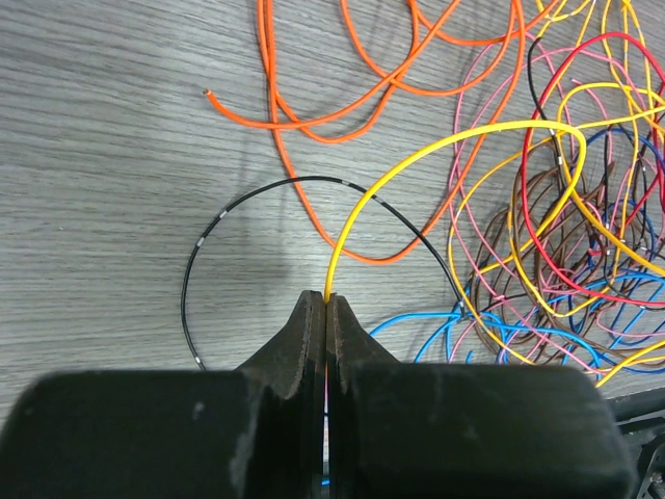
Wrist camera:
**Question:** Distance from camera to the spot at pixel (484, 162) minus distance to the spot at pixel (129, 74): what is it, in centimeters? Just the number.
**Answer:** 7.2

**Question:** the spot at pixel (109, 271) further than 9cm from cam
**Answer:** yes

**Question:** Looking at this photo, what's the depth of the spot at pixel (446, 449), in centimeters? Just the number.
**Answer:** 3.0

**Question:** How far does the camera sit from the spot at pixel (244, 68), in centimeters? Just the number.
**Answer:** 13.8

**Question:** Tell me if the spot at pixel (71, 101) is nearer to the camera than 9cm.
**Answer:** no

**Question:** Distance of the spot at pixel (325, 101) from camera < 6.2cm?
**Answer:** no

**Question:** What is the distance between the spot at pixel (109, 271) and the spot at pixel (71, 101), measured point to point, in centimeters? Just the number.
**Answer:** 5.4

